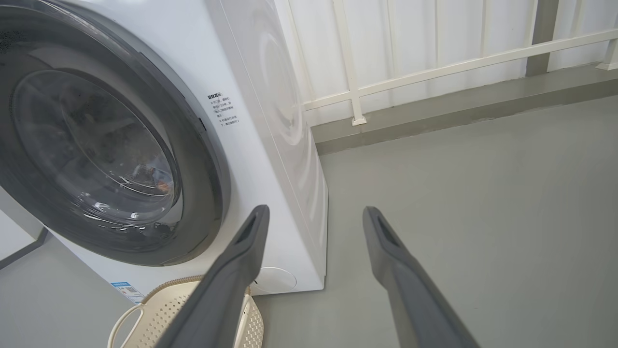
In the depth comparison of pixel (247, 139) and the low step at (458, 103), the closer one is pixel (247, 139).
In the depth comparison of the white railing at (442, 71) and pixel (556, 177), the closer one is pixel (556, 177).
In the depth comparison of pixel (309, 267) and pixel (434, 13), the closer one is pixel (309, 267).
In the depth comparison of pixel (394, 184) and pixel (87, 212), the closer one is pixel (87, 212).
